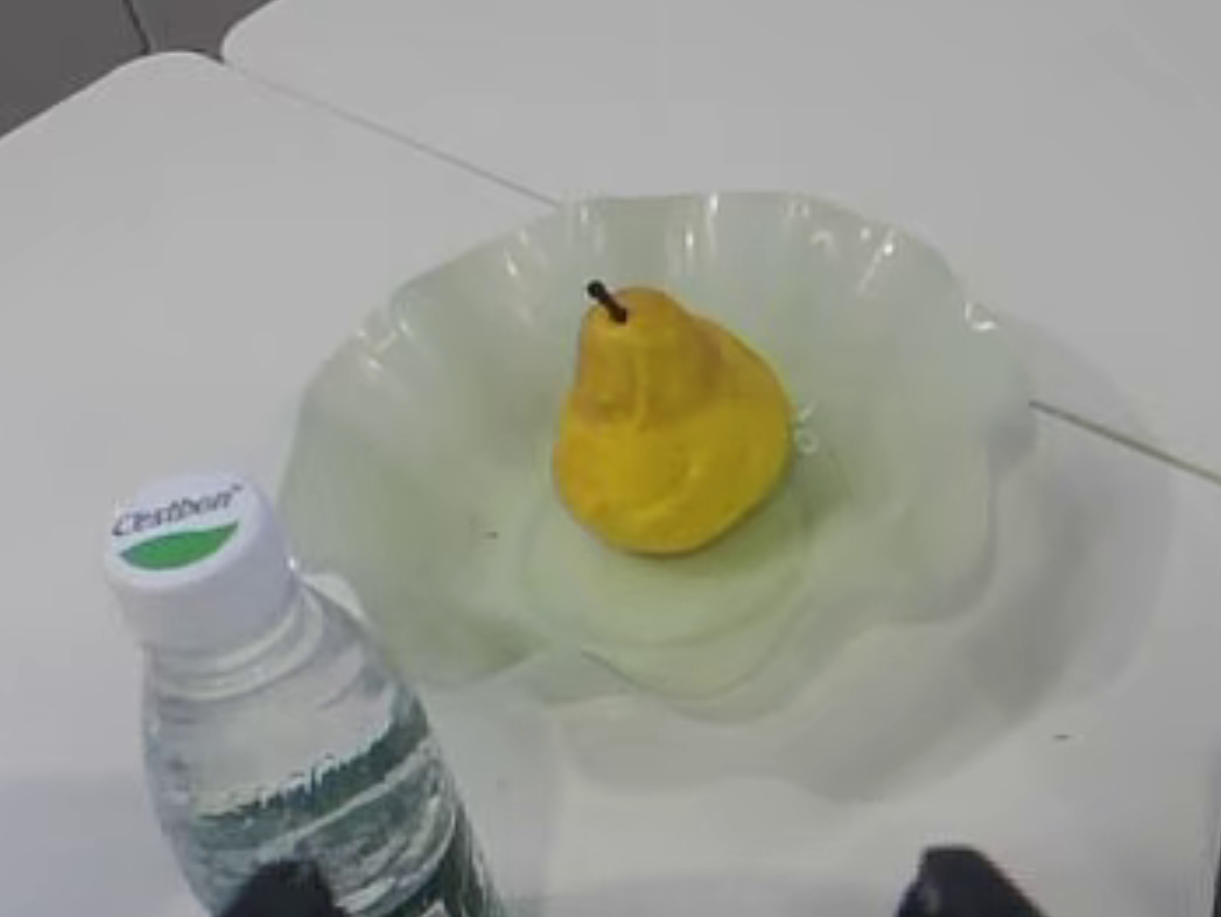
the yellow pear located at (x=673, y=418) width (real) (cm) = 7.0
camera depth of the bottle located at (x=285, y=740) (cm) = 33.3
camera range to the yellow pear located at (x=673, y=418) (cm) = 49.2
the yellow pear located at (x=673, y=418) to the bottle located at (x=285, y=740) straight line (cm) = 19.2
